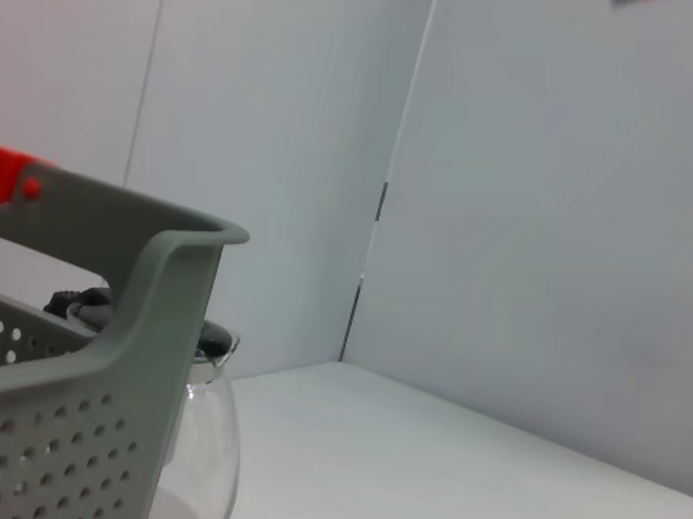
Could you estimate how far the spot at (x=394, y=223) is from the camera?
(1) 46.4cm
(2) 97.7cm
2
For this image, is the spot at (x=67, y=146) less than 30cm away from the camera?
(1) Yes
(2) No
2
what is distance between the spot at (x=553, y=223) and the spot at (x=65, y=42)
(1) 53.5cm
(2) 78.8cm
1
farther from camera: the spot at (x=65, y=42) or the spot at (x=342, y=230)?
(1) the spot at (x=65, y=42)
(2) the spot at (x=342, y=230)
2
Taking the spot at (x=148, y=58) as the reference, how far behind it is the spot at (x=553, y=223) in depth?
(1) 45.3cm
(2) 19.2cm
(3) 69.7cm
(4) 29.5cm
4
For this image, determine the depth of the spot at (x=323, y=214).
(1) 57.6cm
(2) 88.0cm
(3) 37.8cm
2
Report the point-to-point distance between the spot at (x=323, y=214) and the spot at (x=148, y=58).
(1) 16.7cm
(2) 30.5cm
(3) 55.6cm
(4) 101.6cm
2
